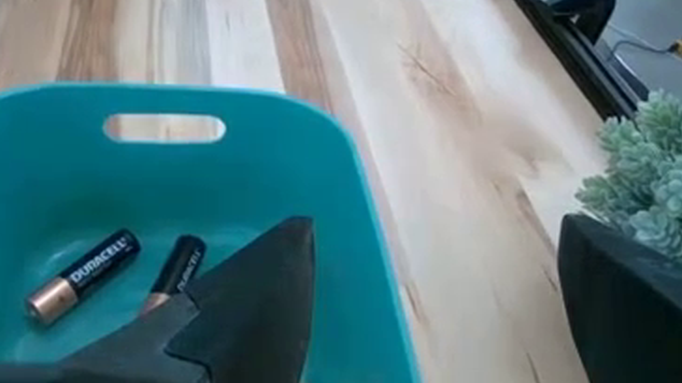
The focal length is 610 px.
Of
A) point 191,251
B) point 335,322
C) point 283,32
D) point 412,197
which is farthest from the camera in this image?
point 283,32

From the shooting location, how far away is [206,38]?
402mm

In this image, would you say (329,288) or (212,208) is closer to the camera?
(329,288)

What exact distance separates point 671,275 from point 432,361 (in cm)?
20.7

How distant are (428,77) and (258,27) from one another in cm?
12.5

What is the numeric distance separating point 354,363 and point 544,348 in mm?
117

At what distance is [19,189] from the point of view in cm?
24.4

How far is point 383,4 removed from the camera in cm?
47.7

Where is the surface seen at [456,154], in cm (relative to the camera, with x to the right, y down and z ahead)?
(7.2, -2.3, 36.9)

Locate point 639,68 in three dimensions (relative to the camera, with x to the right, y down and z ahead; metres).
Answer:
(1.135, -0.467, 2.195)

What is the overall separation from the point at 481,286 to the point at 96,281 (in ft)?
0.583

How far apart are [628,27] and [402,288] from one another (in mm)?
2547

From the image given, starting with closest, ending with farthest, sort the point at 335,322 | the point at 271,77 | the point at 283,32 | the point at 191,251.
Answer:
the point at 335,322 → the point at 191,251 → the point at 271,77 → the point at 283,32

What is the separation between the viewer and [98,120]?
245mm

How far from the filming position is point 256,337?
0.251 ft

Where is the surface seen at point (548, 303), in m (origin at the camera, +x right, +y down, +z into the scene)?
(0.105, 0.056, 0.306)

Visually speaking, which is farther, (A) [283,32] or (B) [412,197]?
(A) [283,32]

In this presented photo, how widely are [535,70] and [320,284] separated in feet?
0.930

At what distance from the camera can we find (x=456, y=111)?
0.398 metres

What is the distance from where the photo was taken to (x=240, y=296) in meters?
0.076

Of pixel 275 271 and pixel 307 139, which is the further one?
pixel 307 139

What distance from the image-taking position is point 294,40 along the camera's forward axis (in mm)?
419

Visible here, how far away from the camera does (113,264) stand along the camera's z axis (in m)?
0.262
